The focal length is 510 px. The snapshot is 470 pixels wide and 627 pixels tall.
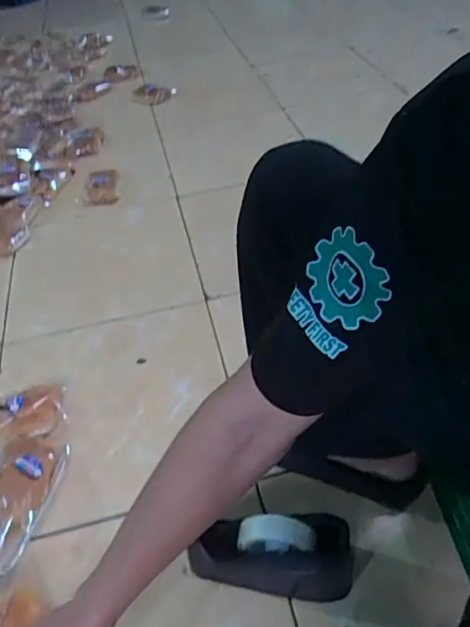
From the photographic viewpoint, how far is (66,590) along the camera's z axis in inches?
26.08

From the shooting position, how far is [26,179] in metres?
1.38

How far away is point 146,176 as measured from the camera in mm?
1431

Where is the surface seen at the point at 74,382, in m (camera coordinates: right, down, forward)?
(-0.284, 0.123, 0.909)

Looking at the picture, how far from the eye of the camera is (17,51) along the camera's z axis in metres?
2.25

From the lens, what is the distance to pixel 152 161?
4.905ft

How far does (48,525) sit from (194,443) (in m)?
0.46

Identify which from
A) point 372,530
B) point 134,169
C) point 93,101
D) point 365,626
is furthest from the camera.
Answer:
point 93,101

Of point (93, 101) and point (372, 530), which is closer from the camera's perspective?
point (372, 530)

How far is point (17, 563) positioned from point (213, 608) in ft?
0.85

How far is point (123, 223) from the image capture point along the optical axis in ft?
4.28

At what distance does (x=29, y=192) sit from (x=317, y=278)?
1238mm

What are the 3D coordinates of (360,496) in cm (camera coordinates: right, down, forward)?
(17.9, 26.2, 72.8)

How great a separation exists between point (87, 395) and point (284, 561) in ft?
1.48

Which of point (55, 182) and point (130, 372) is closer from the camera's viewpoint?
point (130, 372)

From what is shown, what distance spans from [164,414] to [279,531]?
1.070 ft

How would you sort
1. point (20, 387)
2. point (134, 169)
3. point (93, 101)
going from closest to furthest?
point (20, 387)
point (134, 169)
point (93, 101)

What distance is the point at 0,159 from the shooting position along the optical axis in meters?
1.42

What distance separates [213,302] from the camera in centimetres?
103.6

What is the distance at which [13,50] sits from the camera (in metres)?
2.27

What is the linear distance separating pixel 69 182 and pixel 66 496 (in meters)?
0.92

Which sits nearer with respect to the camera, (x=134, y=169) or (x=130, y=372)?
(x=130, y=372)

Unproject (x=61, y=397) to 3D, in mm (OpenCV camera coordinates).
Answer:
(-296, 143, 878)
